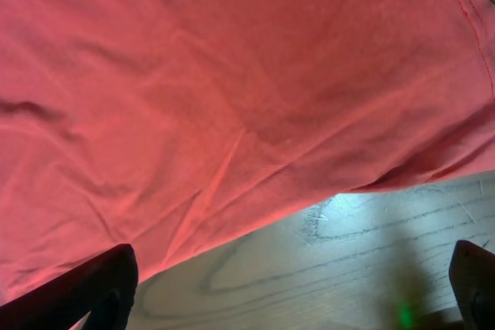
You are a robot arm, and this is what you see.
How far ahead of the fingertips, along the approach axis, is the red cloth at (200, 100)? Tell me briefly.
16.9 cm along the approach axis.
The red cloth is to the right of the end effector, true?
No
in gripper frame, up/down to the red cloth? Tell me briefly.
About 0.5 cm up.
